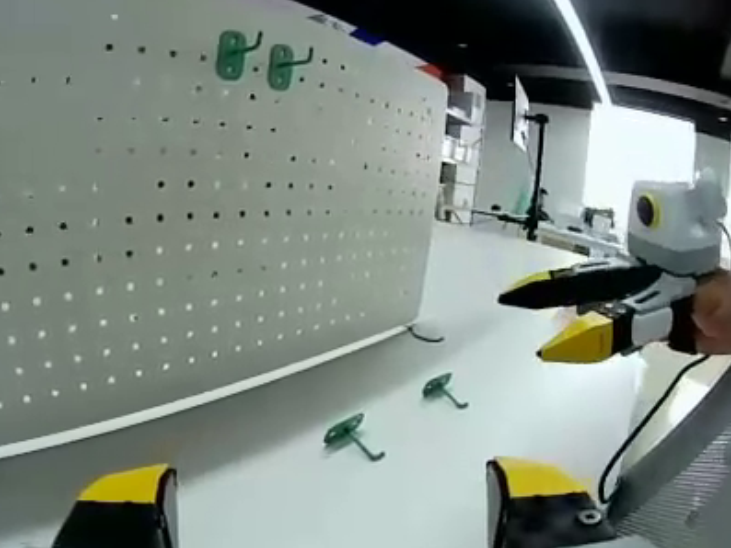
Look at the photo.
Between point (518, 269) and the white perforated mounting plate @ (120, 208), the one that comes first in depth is the white perforated mounting plate @ (120, 208).
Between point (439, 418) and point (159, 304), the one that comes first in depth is point (159, 304).
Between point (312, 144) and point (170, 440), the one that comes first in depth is point (170, 440).
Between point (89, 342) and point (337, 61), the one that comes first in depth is point (89, 342).
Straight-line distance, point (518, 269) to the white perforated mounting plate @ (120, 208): 114.7cm.
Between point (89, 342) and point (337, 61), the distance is 34.6cm.
